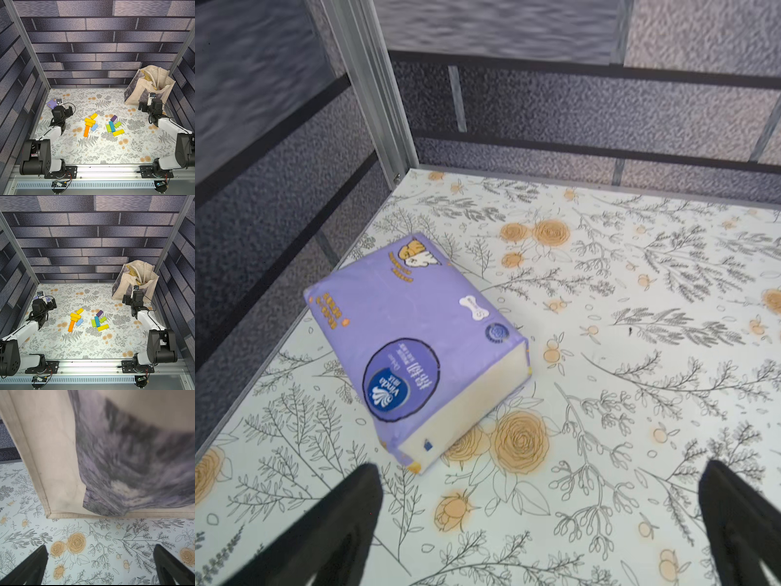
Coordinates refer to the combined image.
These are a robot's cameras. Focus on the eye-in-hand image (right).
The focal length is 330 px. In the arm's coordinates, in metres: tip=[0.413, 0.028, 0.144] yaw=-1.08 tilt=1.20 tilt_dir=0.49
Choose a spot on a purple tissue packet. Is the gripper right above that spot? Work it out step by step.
Purple tissue packet: pixel (416, 344)
Going straight down, the gripper lands at: (534, 541)
Gap right in the image ≈ -0.072 m
Gap up in the image ≈ 0.084 m
Image right, in the arm's axes = (cos(yaw), sin(yaw)) = (cos(-1.08), sin(-1.08)) = (0.471, -0.882)
Image up, in the arm's axes = (-sin(yaw), cos(yaw)) = (0.882, 0.471)
Move = gap right · image right + gap up · image up = -0.072 · (0.471, -0.882) + 0.084 · (0.882, 0.471) = (0.040, 0.103) m
Goal = tip + move = (0.413, 0.028) + (0.040, 0.103) = (0.453, 0.131) m
Length of the move = √(0.040² + 0.103²) = 0.110 m
Lined up (within 0.02 m)? 0.110 ≥ 0.02, so no
